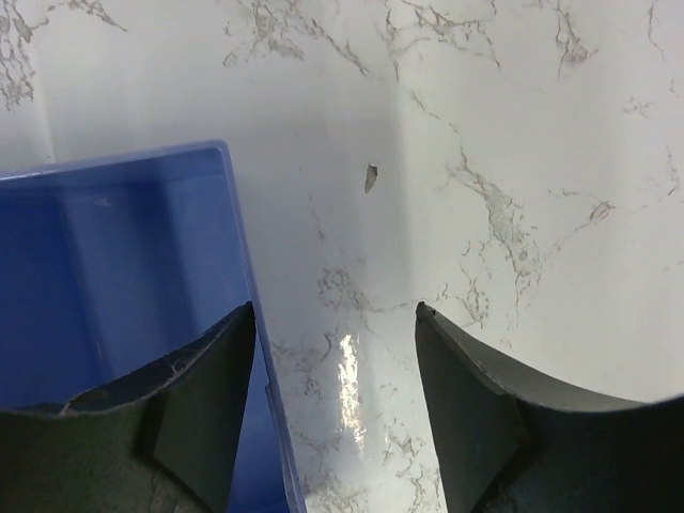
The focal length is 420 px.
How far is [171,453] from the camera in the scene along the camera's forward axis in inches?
2.96

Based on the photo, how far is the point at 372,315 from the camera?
0.640 feet

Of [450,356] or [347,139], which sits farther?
[347,139]

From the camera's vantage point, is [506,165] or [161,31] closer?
[161,31]

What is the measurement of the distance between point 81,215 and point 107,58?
6.5 centimetres

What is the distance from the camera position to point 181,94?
173mm

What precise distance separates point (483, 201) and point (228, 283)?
122 millimetres

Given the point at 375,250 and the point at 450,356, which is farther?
the point at 375,250

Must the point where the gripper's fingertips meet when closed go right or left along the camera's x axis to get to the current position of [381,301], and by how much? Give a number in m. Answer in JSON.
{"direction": "right", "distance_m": 0.021}

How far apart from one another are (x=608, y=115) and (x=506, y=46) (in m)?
0.059

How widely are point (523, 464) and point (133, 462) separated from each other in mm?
59

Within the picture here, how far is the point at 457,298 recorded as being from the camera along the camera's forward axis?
198 mm

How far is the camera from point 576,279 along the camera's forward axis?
0.202 meters

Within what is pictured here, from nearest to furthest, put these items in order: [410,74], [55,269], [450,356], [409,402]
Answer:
[450,356] → [55,269] → [410,74] → [409,402]

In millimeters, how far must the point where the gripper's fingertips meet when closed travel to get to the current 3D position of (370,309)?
48

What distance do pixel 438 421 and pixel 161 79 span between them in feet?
0.545

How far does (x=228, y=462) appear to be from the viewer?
0.370 ft

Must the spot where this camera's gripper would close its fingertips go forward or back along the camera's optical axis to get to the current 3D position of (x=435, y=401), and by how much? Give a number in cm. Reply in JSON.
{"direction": "back", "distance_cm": 3.0}

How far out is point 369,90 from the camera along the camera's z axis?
0.590 feet

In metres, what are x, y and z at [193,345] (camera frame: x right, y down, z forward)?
(-0.037, 0.022, 0.106)

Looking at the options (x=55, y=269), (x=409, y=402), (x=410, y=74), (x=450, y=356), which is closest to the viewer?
(x=450, y=356)

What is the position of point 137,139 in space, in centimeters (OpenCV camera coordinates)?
(-8.5, -4.9, 17.4)

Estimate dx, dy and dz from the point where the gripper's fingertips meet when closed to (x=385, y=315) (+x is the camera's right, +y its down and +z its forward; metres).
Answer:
(0.023, 0.007, 0.047)

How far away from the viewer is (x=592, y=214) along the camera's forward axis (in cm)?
19.8

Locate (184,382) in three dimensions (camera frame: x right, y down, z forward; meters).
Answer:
(-0.031, 0.025, 0.083)

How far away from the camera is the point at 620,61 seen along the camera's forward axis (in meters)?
0.188

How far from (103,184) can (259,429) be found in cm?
12.5
